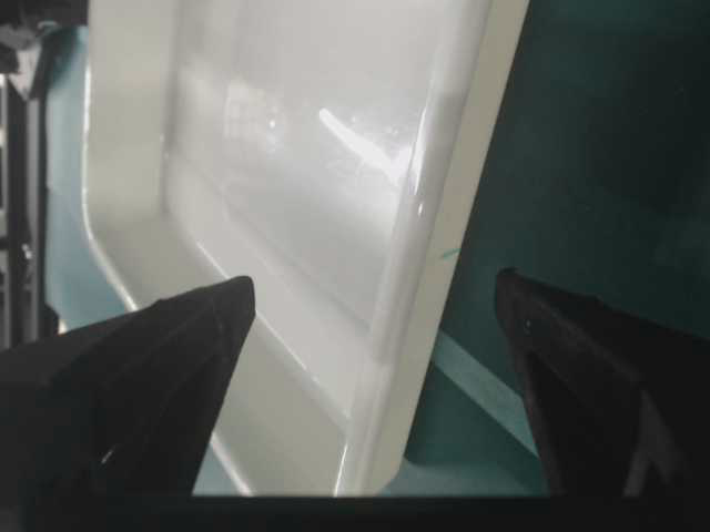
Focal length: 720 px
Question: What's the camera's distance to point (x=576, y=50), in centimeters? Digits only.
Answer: 16.5

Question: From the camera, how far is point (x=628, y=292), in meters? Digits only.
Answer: 0.160

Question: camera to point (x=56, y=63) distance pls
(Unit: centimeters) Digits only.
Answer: 58.2

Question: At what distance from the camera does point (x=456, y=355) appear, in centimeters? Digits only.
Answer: 21.1

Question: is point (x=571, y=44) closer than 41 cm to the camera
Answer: Yes.

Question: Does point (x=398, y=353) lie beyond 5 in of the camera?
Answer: Yes.

